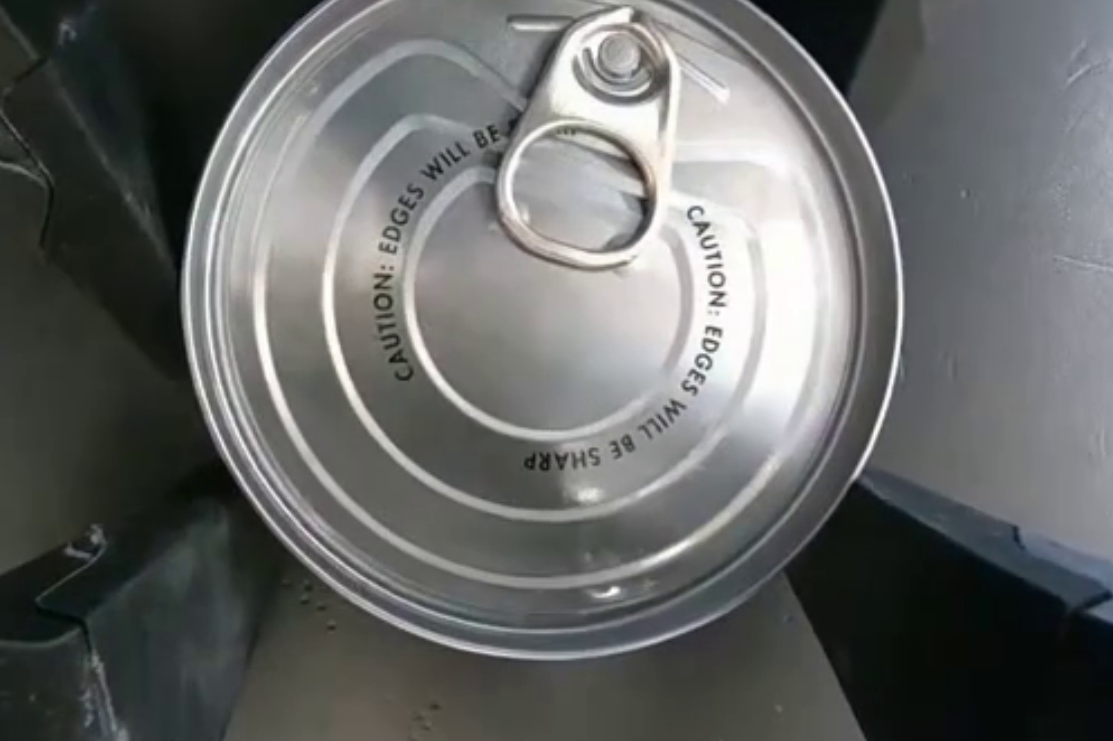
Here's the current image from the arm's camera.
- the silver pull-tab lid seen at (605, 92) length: 3.0 cm
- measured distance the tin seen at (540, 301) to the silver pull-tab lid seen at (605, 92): 2.6 cm
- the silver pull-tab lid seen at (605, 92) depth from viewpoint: 8.5 cm
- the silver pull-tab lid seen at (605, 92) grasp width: 1.8 cm
